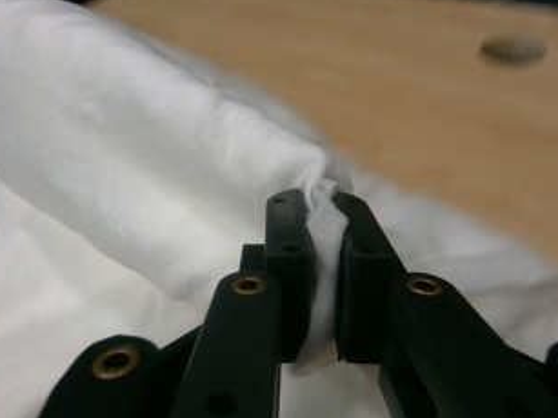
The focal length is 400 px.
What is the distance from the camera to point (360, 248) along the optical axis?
0.078 metres

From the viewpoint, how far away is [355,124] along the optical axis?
285 mm

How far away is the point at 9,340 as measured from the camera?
7.52 inches

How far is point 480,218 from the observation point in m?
0.213

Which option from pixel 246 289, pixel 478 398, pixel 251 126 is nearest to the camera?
pixel 478 398

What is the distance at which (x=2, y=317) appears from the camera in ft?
0.659

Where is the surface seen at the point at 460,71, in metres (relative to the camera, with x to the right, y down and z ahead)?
(0.146, -0.110, 0.317)

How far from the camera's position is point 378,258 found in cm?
7.5

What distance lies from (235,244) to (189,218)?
0.072ft

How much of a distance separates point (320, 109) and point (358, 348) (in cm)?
24.5

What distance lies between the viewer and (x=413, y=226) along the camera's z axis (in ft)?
0.686

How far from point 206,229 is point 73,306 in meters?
0.100

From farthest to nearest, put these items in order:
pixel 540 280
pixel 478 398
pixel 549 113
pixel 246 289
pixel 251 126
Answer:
pixel 549 113
pixel 540 280
pixel 251 126
pixel 246 289
pixel 478 398

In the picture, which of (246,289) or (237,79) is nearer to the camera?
(246,289)

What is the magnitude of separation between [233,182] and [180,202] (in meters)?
0.033

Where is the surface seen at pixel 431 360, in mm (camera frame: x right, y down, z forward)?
(22, 21, 56)

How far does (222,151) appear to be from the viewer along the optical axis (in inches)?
5.09

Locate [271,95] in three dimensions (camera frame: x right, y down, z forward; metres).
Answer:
(-0.006, -0.094, 0.326)

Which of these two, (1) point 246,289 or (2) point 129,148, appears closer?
(1) point 246,289

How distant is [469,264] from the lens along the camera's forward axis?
189 millimetres

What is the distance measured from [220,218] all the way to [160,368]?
91 millimetres

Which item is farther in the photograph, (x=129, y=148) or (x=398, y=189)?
(x=398, y=189)
